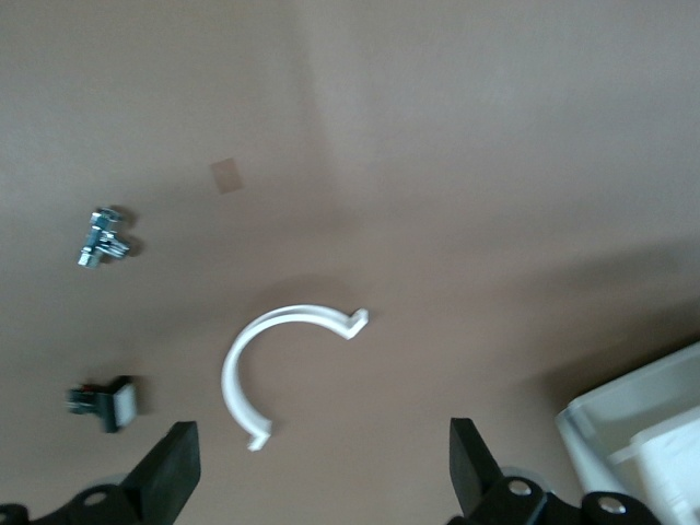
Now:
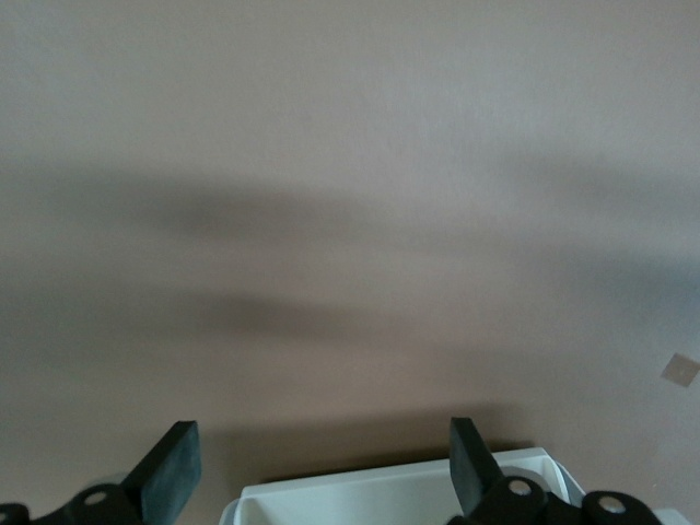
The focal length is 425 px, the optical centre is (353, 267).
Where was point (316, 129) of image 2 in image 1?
[572, 151]
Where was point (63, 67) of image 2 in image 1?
[408, 172]
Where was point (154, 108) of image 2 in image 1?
[468, 177]
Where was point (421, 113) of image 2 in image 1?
[640, 113]
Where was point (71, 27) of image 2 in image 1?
[409, 146]
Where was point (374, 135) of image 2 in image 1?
[611, 140]
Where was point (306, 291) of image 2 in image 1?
[584, 258]
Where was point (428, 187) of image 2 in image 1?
[653, 161]
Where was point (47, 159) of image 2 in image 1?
[407, 233]
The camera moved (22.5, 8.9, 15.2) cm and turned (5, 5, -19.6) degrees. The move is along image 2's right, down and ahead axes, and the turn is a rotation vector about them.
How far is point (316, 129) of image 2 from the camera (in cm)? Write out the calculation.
Match in image 1: (572, 151)
Lens distortion: small
With the camera's turn undone = (572, 151) rotated by (-5, -5, 19.6) degrees = (544, 263)
Shift in x = 544 - 316 = 228 px
Pixels from centre = 544 - 353 = 191 px
Depth = (focal length * move right - pixels from centre * move ahead) / shift = (425 * 22.5 - 191 * 15.2) / 228 = (9562.5 - 2903.2) / 228 = 6659.3 / 228 = 29.2 cm
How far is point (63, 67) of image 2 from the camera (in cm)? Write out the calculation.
Match in image 1: (408, 172)
Lens distortion: small
With the camera's turn undone = (408, 172) rotated by (-5, -5, 19.6) degrees = (393, 227)
Shift in x = 393 - 63 = 330 px
Pixels from centre = 393 - 353 = 40 px
Depth = (focal length * move right - pixels from centre * move ahead) / shift = (425 * 22.5 - 40 * 15.2) / 330 = (9562.5 - 608) / 330 = 8954.5 / 330 = 27.1 cm
